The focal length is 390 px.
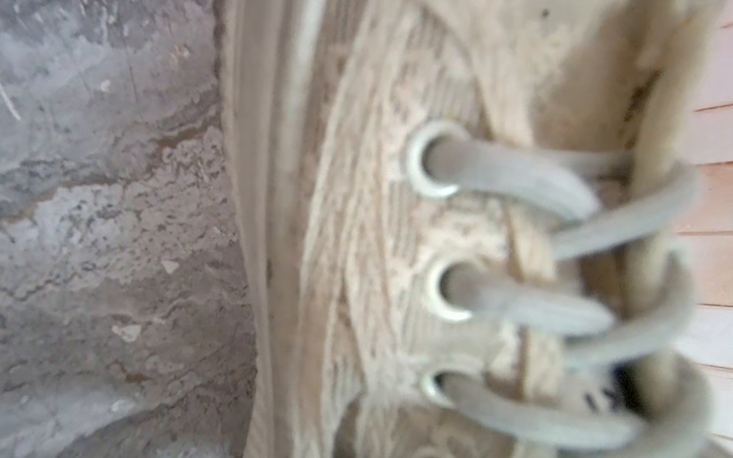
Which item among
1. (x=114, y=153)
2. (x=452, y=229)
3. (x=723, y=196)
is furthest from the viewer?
(x=723, y=196)

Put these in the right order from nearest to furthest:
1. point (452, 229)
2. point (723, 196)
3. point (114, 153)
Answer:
point (452, 229) → point (114, 153) → point (723, 196)

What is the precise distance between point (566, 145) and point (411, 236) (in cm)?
2.9

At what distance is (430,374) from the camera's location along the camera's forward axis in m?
0.07

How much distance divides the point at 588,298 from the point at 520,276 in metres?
0.01

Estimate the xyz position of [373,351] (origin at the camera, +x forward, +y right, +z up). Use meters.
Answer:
(0.067, 0.001, -0.020)

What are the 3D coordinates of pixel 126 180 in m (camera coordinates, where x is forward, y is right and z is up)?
(0.089, -0.059, 0.011)

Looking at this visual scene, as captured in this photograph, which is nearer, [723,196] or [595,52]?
[595,52]

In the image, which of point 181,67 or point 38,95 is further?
point 181,67

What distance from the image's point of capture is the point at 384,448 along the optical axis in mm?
72

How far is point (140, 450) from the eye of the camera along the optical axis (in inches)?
3.51

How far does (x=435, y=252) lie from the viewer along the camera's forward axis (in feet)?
0.22

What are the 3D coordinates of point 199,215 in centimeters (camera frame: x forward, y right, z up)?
(10.6, -4.8, 0.4)

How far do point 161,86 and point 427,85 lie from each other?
74 mm

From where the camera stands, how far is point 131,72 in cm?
9.1

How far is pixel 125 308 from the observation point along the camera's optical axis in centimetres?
8.7

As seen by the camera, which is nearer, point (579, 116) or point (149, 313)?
point (579, 116)

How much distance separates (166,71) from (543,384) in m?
0.11

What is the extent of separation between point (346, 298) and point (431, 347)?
17 millimetres

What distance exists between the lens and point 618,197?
2.87 inches

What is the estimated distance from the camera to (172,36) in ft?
0.33

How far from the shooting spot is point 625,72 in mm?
72

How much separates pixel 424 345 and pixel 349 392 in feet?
0.05
